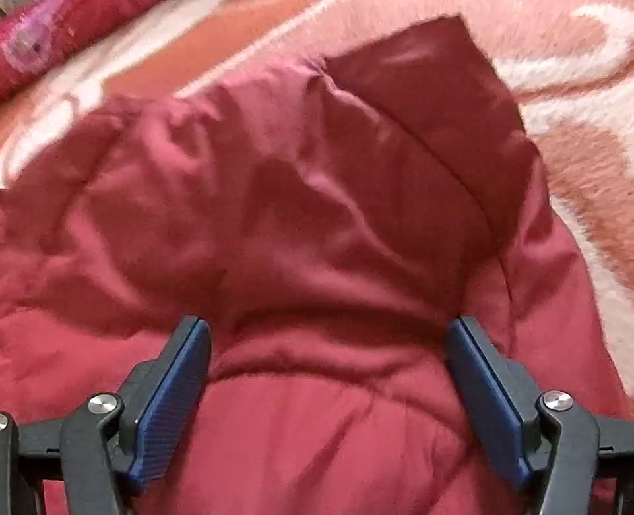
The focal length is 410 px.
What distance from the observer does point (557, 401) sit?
72mm

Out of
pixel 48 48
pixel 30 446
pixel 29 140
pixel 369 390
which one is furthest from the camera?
pixel 48 48

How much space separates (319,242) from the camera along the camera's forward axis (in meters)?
0.124

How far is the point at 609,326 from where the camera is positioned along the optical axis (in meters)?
0.139

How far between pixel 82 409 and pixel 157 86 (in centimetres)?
40.1

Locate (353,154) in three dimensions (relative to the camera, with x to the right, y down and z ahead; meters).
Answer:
(0.012, -0.032, 0.124)

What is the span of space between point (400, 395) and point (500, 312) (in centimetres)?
4.0

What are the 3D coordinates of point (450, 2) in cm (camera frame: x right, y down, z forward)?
(11.4, -21.3, 28.1)

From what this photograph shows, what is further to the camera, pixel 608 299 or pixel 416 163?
pixel 608 299

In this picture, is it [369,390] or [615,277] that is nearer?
[369,390]

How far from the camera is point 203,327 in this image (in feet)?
0.370

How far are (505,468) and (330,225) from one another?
8.3 centimetres

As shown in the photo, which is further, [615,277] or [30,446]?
[615,277]

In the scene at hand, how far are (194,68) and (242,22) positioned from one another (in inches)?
3.26

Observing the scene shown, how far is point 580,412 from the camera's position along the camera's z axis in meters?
0.067

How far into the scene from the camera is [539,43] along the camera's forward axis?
8.88 inches

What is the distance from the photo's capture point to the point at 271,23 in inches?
14.39

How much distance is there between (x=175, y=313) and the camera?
136mm

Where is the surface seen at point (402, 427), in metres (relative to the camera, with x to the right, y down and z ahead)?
(0.022, 0.046, 0.101)

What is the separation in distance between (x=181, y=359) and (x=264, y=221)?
0.052 m

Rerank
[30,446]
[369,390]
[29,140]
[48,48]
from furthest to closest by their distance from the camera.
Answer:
[48,48], [29,140], [369,390], [30,446]

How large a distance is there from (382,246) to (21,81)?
0.949 m

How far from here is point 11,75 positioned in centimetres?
65.3
